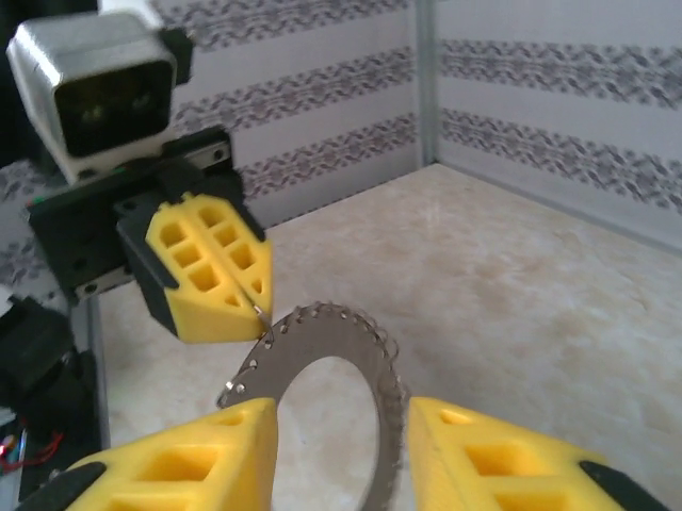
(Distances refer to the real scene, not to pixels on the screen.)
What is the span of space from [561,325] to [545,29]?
461 mm

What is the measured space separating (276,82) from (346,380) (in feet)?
1.788

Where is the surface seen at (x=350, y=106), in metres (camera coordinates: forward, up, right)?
(0.836, 0.306, 0.018)

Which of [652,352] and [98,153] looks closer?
[98,153]

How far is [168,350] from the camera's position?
0.541m

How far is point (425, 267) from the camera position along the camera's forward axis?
609 millimetres

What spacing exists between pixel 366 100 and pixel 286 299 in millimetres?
472

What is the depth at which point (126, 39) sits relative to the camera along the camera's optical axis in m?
0.138

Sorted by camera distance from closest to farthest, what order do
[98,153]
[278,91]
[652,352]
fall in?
[98,153]
[652,352]
[278,91]

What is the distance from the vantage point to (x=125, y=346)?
0.562m

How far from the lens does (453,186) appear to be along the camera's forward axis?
810mm

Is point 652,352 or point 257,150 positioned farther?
point 257,150

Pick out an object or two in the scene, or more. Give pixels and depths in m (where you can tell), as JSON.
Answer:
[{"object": "counter", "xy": [534, 277], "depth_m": 0.555}, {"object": "keyring", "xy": [319, 332]}]

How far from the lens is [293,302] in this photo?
0.589 m

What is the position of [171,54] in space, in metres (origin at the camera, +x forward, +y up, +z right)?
(0.147, 0.073, -0.060)

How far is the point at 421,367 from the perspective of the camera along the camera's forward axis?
1.510 feet

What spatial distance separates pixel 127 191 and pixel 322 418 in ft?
1.046

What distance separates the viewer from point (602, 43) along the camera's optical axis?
57.3 centimetres
